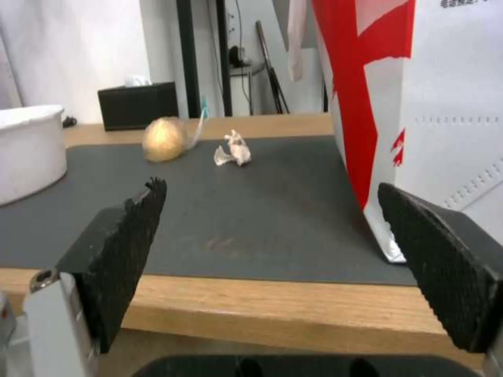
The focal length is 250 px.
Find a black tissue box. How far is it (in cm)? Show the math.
Position in the image: (130, 108)
Edges: (101, 110), (176, 103)
Size in pixels = √((176 − 101)² + (110 − 103)²) = 75 px
Actual size ≈ 22.6 cm
Distance from the camera = focal length × actual size ÷ size in pixels = 250 × 22.6 ÷ 75 = 75.3 cm
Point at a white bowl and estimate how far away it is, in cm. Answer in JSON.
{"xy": [32, 142], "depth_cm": 39.8}
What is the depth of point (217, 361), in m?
0.052
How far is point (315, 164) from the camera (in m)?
0.445
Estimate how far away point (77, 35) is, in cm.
86.7
